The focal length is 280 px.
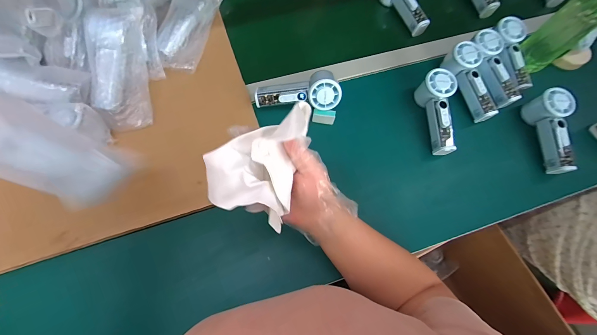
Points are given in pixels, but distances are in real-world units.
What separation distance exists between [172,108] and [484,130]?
62.8 cm

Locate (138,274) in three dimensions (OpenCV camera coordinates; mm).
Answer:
(-305, 205, 530)

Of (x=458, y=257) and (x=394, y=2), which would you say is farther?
(x=458, y=257)

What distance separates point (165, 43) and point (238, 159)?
37.6 centimetres

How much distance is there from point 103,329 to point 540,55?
37.33 inches

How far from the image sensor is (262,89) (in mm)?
500

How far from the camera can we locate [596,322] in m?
0.706

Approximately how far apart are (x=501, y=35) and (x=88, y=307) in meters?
0.891

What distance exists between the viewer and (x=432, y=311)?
0.322 meters

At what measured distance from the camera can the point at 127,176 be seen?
34.7cm

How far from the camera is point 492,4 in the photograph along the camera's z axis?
614 millimetres

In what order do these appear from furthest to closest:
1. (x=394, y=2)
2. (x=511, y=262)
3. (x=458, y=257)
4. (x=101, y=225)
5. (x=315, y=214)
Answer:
(x=458, y=257), (x=511, y=262), (x=394, y=2), (x=101, y=225), (x=315, y=214)

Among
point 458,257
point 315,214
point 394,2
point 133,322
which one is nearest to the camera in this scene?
point 315,214

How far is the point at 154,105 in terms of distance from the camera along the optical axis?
50.0cm

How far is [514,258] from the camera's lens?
2.600 ft

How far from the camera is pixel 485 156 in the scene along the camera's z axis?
23.37 inches

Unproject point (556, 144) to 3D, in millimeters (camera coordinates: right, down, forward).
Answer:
(466, -42, 501)

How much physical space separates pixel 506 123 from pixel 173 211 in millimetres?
654

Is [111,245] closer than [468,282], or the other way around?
[111,245]

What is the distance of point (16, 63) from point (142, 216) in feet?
1.029

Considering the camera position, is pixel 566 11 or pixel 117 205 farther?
pixel 566 11

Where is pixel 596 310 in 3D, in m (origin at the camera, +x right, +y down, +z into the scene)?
(0.725, 0.349, 0.676)

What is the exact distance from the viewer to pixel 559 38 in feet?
1.814
